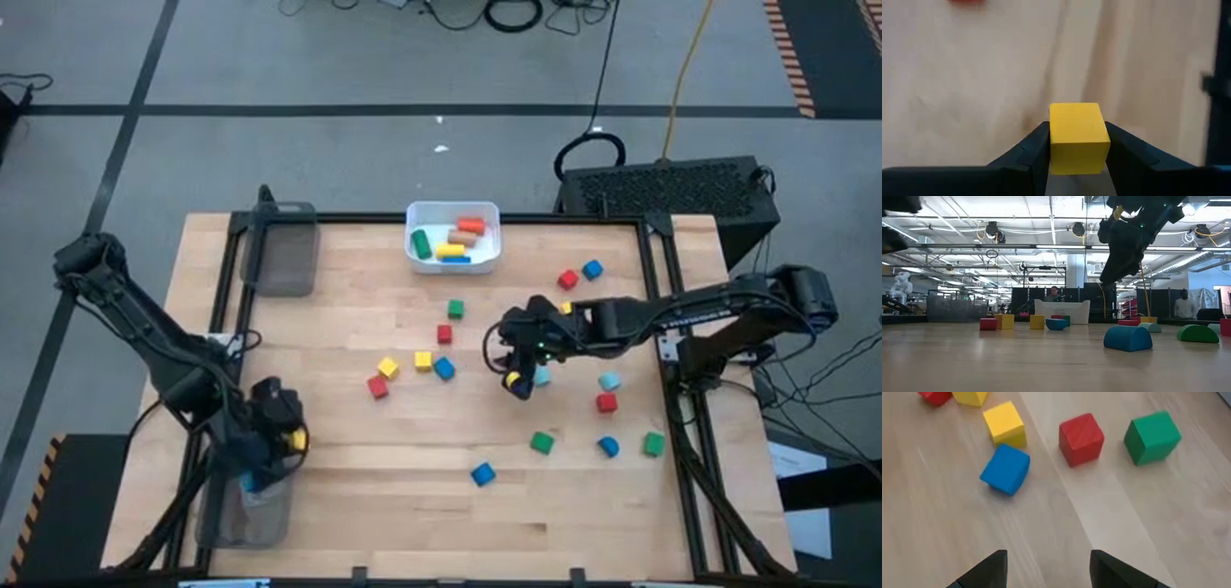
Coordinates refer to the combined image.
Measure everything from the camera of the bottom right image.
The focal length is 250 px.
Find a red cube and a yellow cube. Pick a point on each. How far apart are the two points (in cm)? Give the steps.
Red cube: at (1080, 438), depth ≈ 20.5 cm
Yellow cube: at (1004, 423), depth ≈ 22.0 cm
Offset in the image plane ≈ 6.7 cm
Depth offset = 22.0 - 20.5 = 1.5 cm
Total distance = sqrt(offset in the image plane^2 + depth offset^2) = sqrt(6.7^2 + 1.5^2) = 6.9 cm
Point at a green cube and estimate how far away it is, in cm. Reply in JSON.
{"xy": [1153, 438], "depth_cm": 19.9}
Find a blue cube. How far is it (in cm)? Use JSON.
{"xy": [1005, 467], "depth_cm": 21.6}
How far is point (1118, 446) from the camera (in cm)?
23.3
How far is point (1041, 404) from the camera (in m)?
0.258
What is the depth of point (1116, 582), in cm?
7.9
